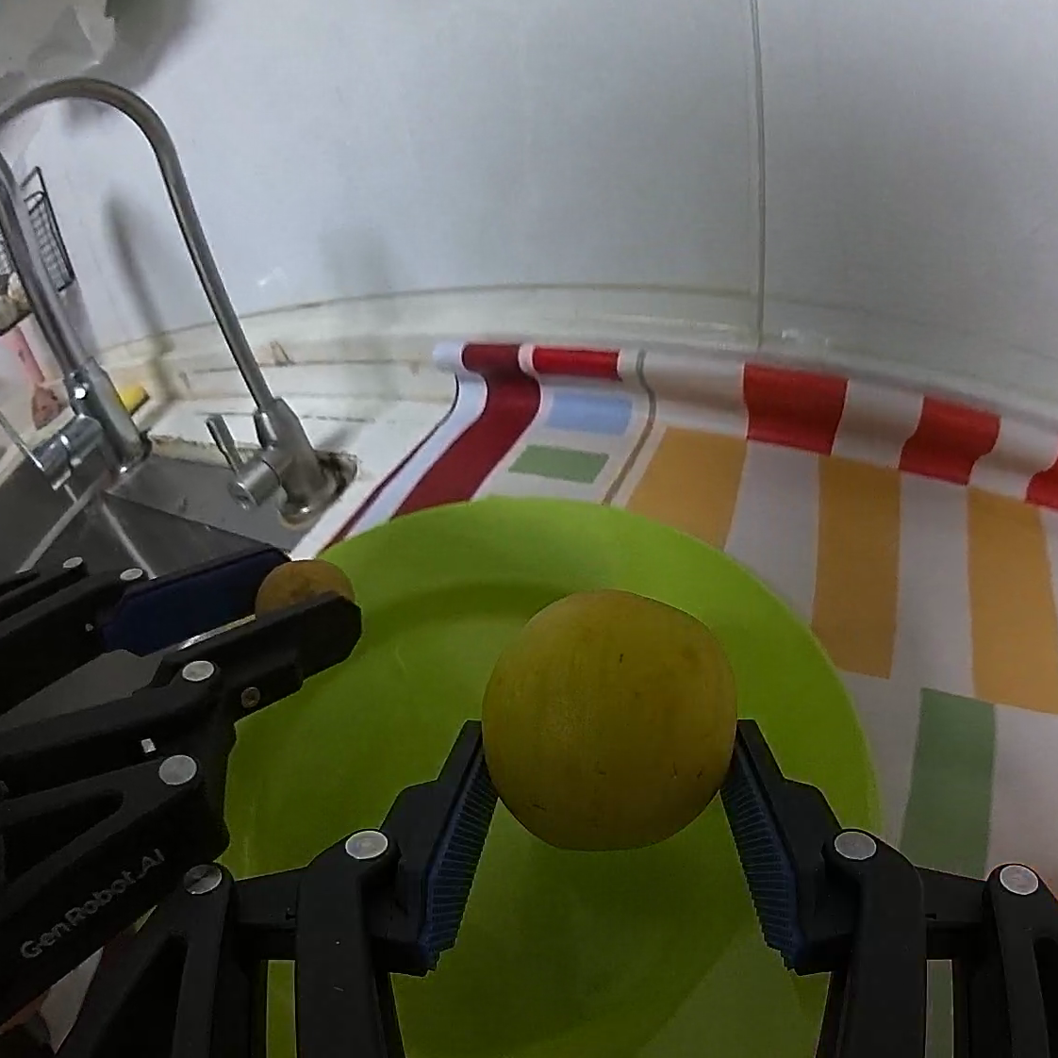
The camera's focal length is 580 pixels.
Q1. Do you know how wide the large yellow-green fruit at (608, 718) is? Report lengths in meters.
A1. ~0.044 meters

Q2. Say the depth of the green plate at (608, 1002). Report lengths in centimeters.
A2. ~10.9 centimeters

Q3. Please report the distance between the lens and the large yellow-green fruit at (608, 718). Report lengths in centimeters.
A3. ~8.7 centimeters

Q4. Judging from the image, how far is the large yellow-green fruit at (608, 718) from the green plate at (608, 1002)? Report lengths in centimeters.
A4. ~8.0 centimeters

